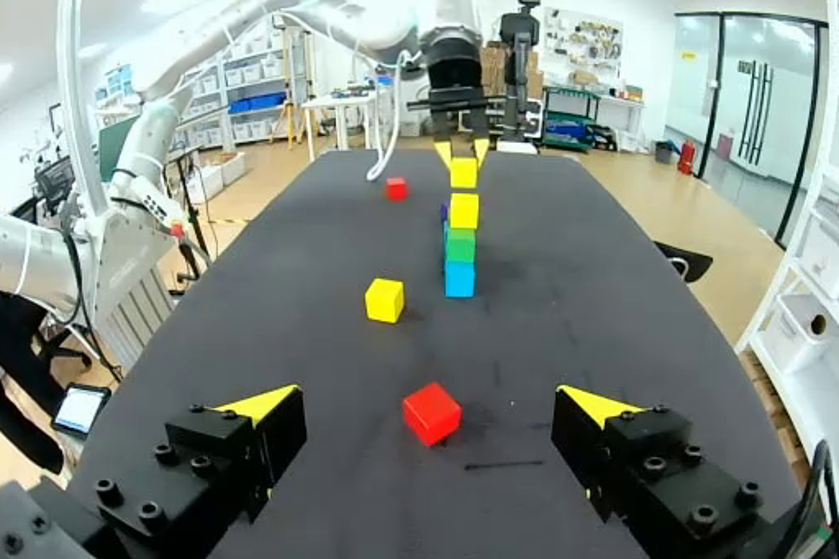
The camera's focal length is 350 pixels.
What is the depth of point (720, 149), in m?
3.159
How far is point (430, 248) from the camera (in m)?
0.464
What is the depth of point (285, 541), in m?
0.159
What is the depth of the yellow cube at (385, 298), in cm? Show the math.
Real size ≈ 4.3 cm
Endpoints: (385, 279), (385, 322)
Size in the image = 322 - 279 = 43 px
Depth = focal length * real size / size in the image = 350 * 4.3 / 43 = 35.0 cm
